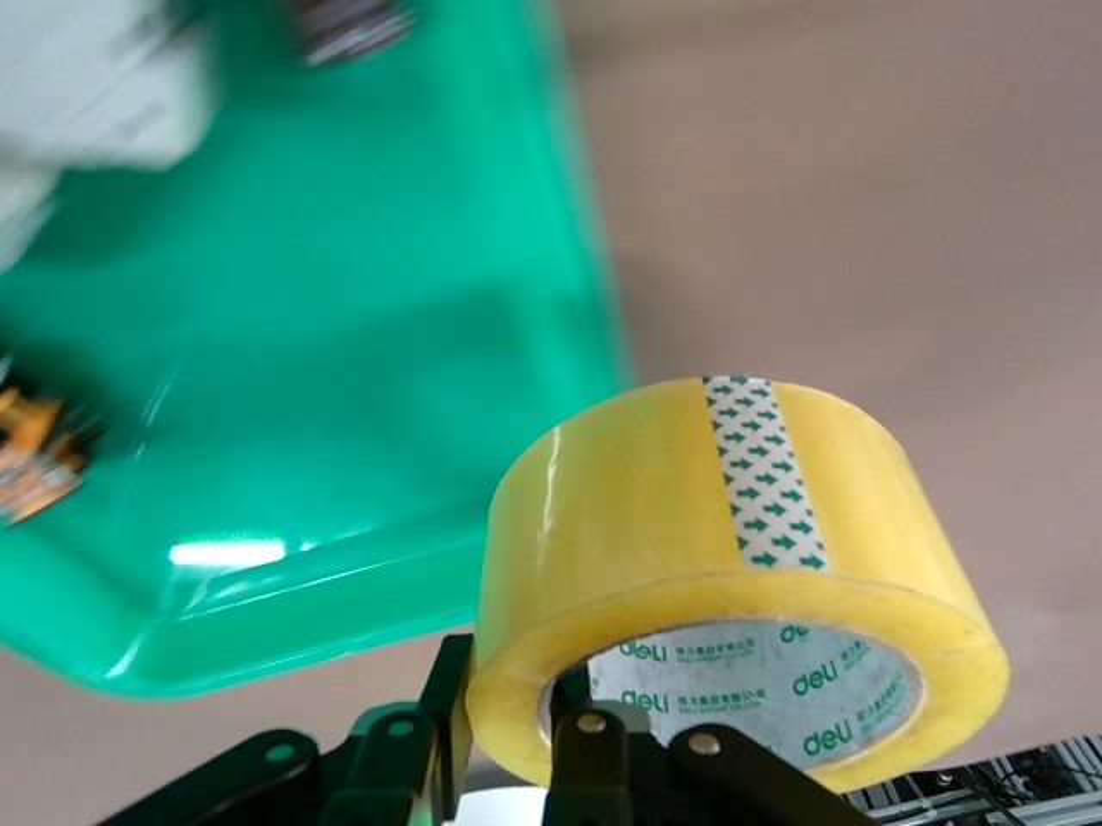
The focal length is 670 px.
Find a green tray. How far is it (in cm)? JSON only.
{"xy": [319, 326], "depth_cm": 21.3}
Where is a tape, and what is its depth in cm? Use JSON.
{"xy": [725, 542], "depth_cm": 11.0}
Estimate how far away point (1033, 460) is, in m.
0.321
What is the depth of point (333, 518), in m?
0.280
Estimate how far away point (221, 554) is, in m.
0.286
